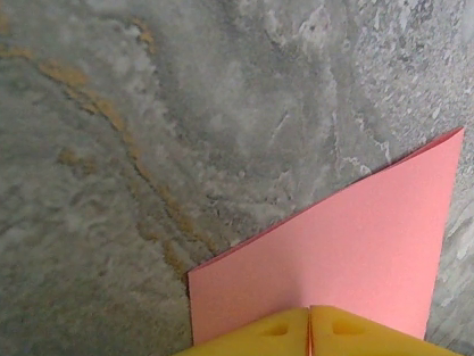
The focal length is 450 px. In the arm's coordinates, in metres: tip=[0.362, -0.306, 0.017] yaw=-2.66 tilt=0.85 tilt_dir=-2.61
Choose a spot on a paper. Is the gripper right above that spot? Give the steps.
Paper: at (358, 253)
Where the gripper would land: (295, 323)
Error right in the image ≈ 0.022 m
Error up in the image ≈ 0.007 m
Image right, in the arm's axes = (cos(yaw), sin(yaw)) = (cos(-2.66), sin(-2.66)) = (-0.886, -0.463)
Image up, in the arm's axes = (-sin(yaw), cos(yaw)) = (0.463, -0.886)
Move = error right × image right + error up × image up = 0.022 × (-0.886, -0.463) + 0.007 × (0.463, -0.886) = (-0.016, -0.016) m
Target = tip + move = (0.362, -0.306) + (-0.016, -0.016) = (0.346, -0.322) m
Length of the move = √((-0.016)² + (-0.016)²) = 0.023 m
Lined up (within 0.02 m)? 0.023 ≥ 0.02, so no
